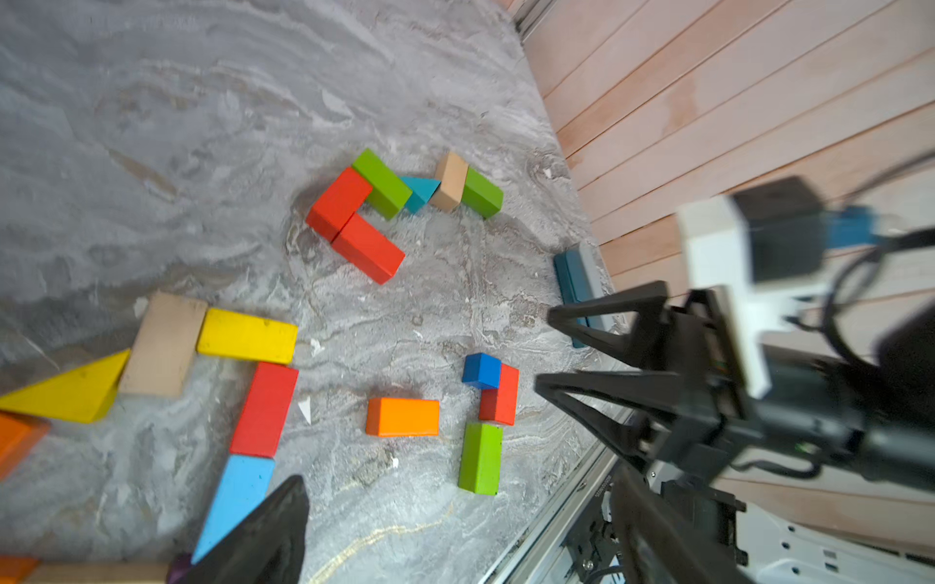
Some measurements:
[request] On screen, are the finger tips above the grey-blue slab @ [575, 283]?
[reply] No.
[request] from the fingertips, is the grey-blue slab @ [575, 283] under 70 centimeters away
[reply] Yes.
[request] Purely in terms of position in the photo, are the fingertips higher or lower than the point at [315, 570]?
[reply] Higher.
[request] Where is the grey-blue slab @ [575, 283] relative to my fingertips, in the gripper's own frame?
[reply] Right by 17.7 centimeters, then down by 11.6 centimeters, then forward by 38.9 centimeters.
